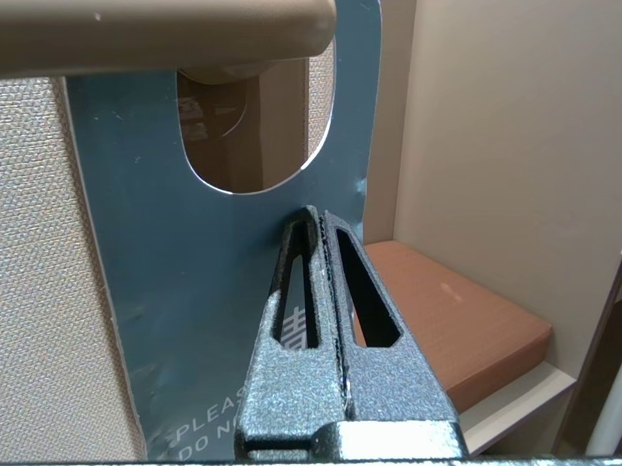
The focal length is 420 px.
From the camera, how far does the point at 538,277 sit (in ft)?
2.663

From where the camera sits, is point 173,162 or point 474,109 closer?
point 173,162

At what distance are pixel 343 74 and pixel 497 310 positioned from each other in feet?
2.651

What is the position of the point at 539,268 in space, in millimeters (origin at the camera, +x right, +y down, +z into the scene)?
(418, 65, 805)

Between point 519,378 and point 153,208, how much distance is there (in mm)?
842

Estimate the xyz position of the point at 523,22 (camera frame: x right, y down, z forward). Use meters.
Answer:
(0.354, -0.353, 0.736)

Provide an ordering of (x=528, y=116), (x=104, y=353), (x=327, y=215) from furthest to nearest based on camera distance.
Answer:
(x=528, y=116)
(x=104, y=353)
(x=327, y=215)

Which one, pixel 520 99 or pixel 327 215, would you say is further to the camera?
pixel 520 99

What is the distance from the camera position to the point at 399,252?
3.383 feet

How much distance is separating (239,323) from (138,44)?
84 mm

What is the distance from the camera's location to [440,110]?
90.8 cm

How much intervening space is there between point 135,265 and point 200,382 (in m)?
0.046

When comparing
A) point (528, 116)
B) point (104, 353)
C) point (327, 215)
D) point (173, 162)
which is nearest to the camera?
point (173, 162)

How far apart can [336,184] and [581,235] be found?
74.7cm

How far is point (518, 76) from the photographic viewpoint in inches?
29.96

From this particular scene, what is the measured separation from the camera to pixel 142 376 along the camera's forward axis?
0.115m

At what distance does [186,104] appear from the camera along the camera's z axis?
12.1 centimetres

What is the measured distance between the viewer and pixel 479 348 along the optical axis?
72.4cm

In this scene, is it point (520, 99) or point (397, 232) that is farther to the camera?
point (397, 232)

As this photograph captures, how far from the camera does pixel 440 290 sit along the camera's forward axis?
882 mm

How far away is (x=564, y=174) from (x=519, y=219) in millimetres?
116

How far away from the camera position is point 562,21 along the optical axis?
68.8 centimetres

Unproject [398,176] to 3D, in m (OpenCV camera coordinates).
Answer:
(0.210, -0.137, 1.045)
